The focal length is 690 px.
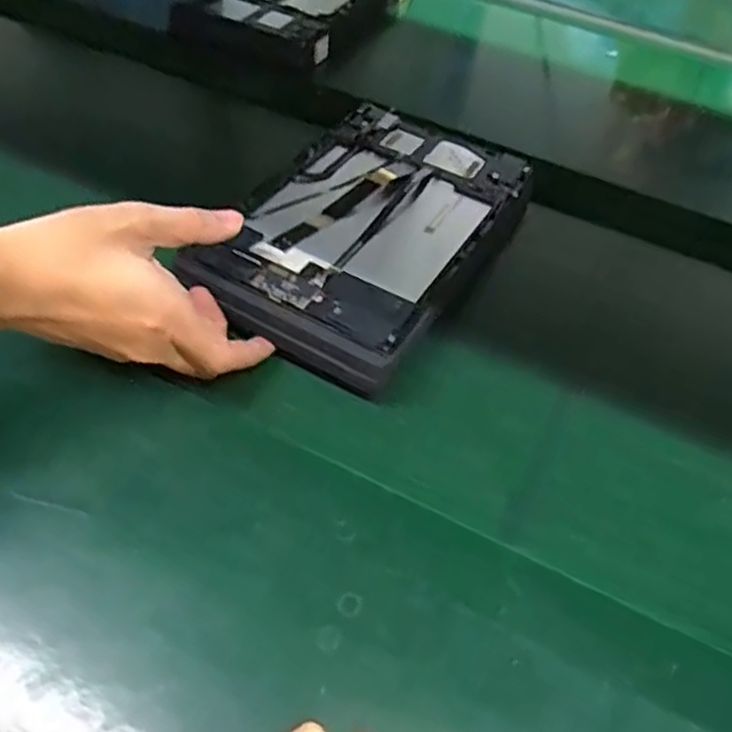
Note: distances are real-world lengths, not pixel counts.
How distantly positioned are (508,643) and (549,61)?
93.6 centimetres

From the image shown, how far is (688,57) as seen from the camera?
0.886 metres

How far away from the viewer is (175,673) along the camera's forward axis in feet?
0.997

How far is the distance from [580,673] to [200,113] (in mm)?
1015

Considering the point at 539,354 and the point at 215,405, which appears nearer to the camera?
the point at 215,405

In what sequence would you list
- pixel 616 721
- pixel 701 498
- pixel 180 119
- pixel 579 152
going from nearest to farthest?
pixel 616 721 < pixel 701 498 < pixel 579 152 < pixel 180 119

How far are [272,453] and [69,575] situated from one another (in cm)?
11.5

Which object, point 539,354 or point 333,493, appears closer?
point 333,493

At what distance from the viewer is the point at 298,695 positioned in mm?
303

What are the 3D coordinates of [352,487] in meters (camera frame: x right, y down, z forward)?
(-0.007, 0.064, 0.363)

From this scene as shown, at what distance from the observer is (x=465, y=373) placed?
43.5cm

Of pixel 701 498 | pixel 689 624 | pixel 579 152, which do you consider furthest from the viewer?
pixel 579 152

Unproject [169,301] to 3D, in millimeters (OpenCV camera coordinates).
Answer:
(-101, -33, 355)

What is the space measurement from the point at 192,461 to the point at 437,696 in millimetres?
170

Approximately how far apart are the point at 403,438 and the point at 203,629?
0.147m

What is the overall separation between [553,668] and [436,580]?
6.4cm

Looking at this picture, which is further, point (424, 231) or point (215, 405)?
point (424, 231)

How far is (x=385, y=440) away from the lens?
1.282ft

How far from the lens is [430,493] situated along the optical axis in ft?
1.204

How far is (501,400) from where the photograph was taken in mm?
423

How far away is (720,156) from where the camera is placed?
1.084 m

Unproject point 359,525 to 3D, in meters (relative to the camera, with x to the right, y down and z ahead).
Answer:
(-0.003, 0.080, 0.348)

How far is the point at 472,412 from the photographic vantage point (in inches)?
16.20
